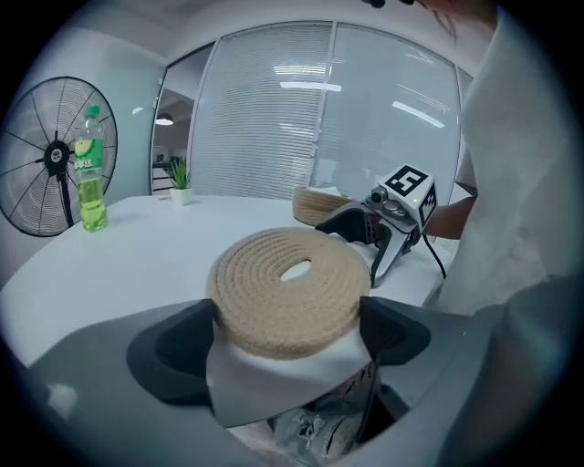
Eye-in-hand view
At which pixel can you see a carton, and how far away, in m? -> The camera can't see the carton from here.
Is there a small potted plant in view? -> yes
